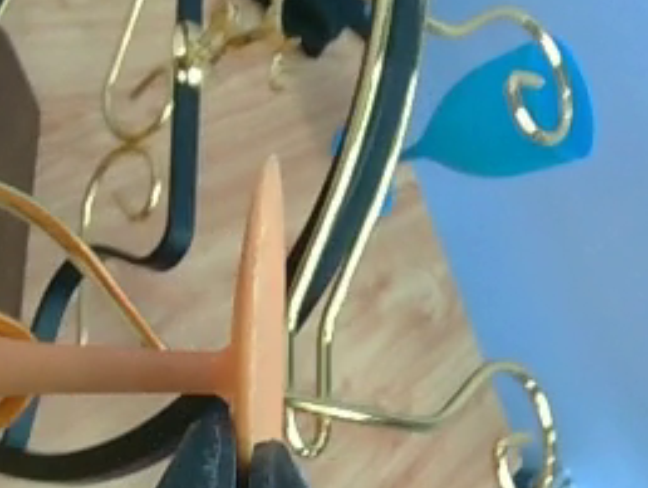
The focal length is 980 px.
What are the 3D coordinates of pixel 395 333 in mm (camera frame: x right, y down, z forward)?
(52, 68, 743)

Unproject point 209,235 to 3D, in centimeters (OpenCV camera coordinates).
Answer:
(-7.2, -0.5, 60.7)

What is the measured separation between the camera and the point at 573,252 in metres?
0.835

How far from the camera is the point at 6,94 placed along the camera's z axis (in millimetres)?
492

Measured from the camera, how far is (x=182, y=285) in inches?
22.72

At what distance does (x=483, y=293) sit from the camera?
0.886 m

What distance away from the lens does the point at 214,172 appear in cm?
62.6

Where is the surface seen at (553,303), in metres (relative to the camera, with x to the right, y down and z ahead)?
(0.195, 0.052, 0.856)

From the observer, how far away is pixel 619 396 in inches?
33.41

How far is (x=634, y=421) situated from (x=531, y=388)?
0.295 feet

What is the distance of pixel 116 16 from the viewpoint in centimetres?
59.1

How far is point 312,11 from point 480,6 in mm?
173

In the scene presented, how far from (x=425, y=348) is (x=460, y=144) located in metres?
0.174

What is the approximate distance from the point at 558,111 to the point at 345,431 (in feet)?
0.838

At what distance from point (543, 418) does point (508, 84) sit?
13.36 inches

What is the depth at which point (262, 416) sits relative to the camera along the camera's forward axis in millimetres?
137

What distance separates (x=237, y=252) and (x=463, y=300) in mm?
332

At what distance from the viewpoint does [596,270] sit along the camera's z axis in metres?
0.829
